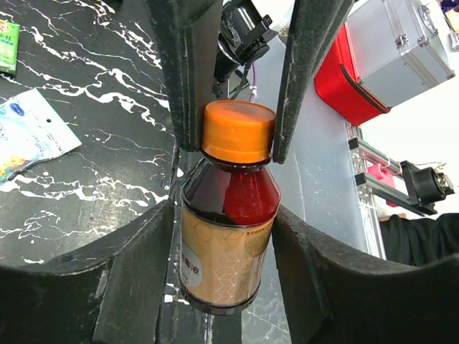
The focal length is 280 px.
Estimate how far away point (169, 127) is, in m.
0.420
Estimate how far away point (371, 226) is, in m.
0.690
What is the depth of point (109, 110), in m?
0.369
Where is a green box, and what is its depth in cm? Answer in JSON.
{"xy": [11, 50], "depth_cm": 30.0}
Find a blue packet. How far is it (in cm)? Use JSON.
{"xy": [36, 135], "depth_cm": 29.5}
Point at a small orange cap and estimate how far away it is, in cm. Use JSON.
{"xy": [238, 130], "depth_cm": 9.8}
